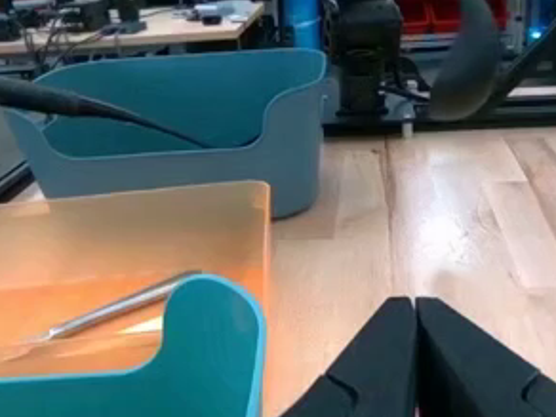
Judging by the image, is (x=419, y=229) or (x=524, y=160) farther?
(x=524, y=160)

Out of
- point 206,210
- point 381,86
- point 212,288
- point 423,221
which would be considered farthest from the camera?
point 381,86

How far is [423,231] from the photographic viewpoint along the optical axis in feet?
1.704

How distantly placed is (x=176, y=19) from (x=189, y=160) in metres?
2.155

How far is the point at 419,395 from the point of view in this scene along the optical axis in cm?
8.6

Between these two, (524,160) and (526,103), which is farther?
(526,103)

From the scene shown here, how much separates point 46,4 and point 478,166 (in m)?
2.505

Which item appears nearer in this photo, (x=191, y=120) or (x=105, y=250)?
(x=105, y=250)

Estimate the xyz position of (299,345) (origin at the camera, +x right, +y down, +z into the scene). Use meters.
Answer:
(0.015, 0.088, 0.395)

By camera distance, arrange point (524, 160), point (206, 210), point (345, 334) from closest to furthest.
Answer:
1. point (345, 334)
2. point (206, 210)
3. point (524, 160)

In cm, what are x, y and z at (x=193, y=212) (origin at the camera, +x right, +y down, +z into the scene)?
(-6.2, 0.3, 47.4)

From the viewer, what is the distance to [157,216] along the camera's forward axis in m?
0.478

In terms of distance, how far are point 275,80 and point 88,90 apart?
0.640ft

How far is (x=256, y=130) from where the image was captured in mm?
675

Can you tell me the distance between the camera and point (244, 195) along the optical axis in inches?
18.24

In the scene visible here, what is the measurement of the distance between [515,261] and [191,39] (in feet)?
6.354

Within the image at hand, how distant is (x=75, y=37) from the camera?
2345 mm

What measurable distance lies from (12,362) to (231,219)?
0.669 feet

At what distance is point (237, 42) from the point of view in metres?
2.264

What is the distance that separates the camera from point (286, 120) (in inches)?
20.34

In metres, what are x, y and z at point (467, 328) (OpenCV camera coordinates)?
(0.028, 0.018, 0.087)

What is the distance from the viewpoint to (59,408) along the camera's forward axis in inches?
10.86

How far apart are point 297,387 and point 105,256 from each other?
0.208 meters
